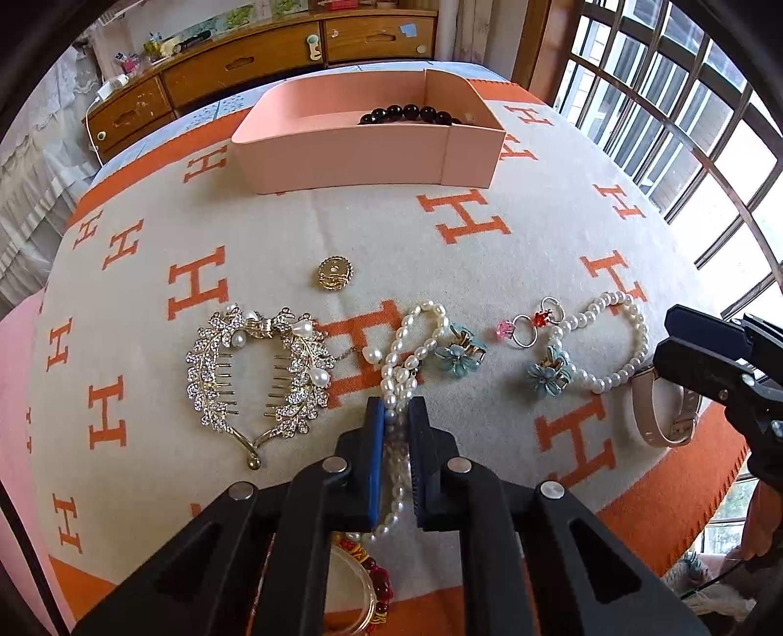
Q1. Looking at a transparency of this image from the side where it reads correctly, is the rhinestone heart comb to the right or left?
A1. left

Q2. With 12 o'clock as straight ahead, which is closer to the direction of the rhinestone heart comb for a viewer in front of the camera looking back at it: 9 o'clock or 3 o'clock?
A2. 3 o'clock

Q3. If a level laser beam moves downward across the image from its top, which of the rhinestone heart comb or the gold round brooch does it cross first?
A3. the gold round brooch

